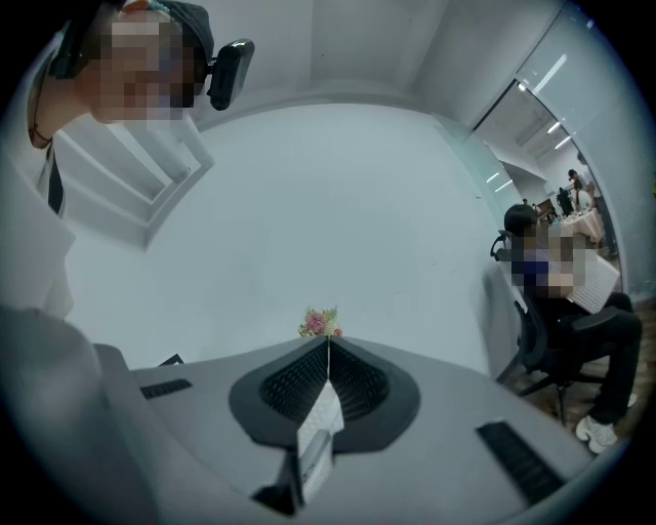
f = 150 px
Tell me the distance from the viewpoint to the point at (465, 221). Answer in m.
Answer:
Depth: 0.80 m.
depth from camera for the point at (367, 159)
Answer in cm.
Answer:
Roughly 82 cm from the viewpoint.
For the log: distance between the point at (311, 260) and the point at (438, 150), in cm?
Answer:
Close to 137 cm.
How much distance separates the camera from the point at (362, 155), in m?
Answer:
Around 0.83 m.
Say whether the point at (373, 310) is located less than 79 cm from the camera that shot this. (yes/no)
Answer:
Yes
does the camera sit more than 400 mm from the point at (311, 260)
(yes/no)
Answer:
Yes
